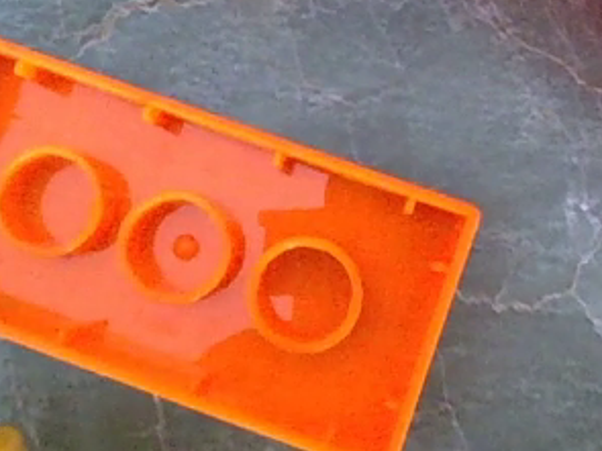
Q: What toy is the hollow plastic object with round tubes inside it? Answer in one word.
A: Brick
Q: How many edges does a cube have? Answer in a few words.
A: Twelve edges.
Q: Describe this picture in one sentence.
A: An orange plastic toy brick lies with its hollow underside facing up on a grey-green surface with pale, marble-like veins.
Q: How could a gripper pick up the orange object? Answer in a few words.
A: Pinch one of its side walls.
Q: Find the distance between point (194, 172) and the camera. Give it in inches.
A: 3.9
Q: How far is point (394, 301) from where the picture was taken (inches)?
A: 3.6
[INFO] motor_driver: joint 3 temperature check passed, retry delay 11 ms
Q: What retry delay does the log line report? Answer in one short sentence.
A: The retry delay is 11 ms.
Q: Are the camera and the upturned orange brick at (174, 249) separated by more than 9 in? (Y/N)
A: N
